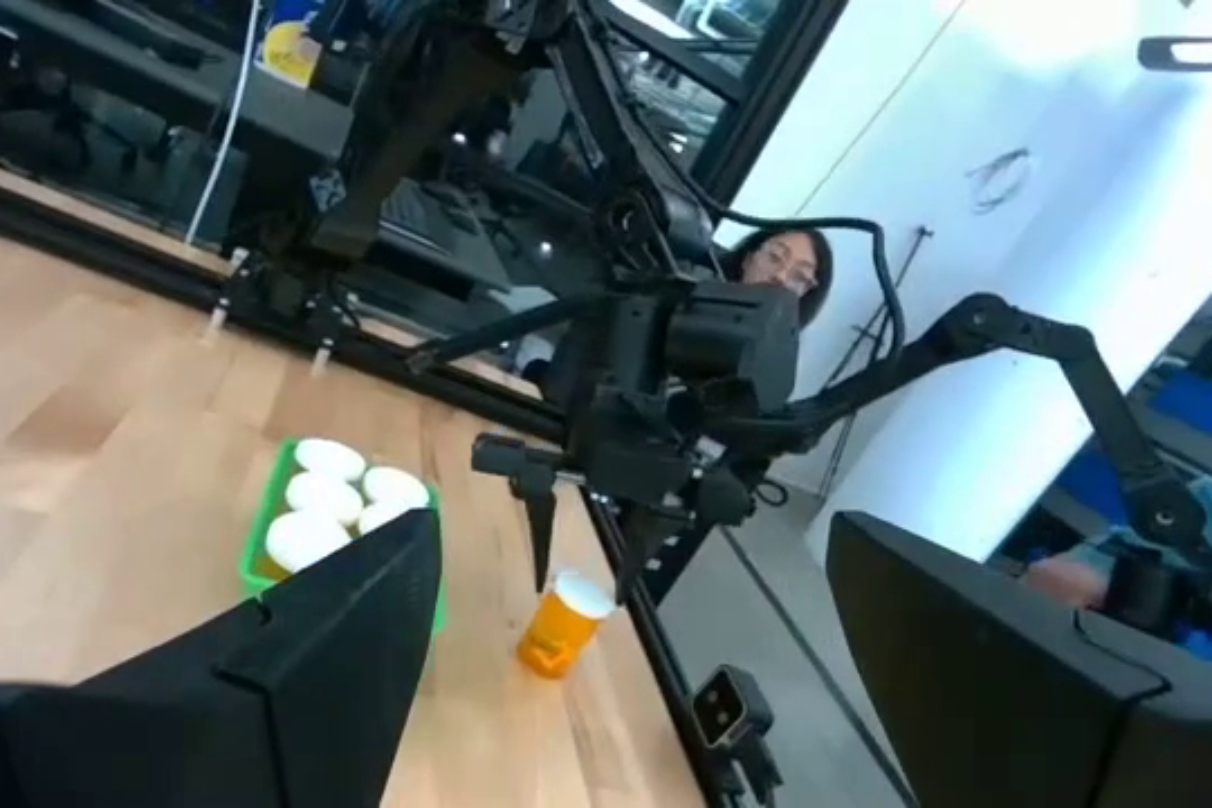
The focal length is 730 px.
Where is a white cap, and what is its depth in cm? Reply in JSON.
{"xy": [322, 494], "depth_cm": 43.5}
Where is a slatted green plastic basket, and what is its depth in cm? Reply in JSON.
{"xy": [270, 506], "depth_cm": 43.5}
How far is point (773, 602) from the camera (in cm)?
282.8
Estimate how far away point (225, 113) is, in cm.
101.4
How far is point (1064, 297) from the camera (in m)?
2.667
